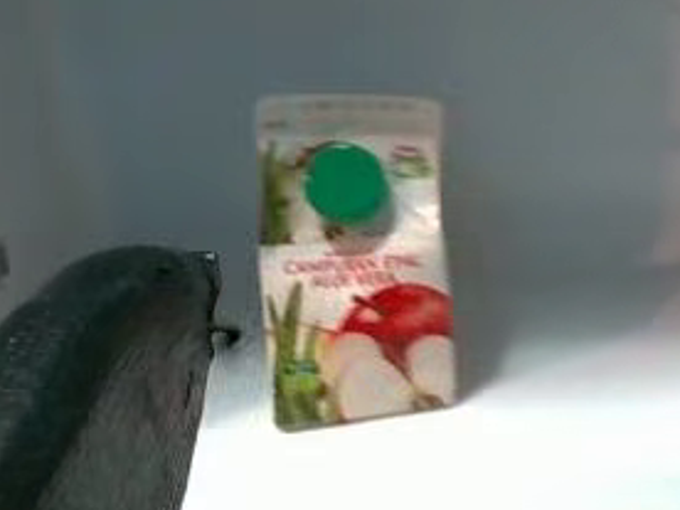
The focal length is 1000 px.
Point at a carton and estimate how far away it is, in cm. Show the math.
Position in the image: (348, 257)
Edge pixels: (344, 95), (363, 419)
Size in the image = √((363 − 344)² + (419 − 95)²) = 325 px
Physical size ≈ 12.0 cm
Depth = focal length × physical size ÷ size in the image = 1000 × 12.0 ÷ 325 = 36.9 cm
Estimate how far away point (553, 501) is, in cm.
32.1
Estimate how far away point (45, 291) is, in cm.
8.1
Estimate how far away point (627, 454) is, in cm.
33.9
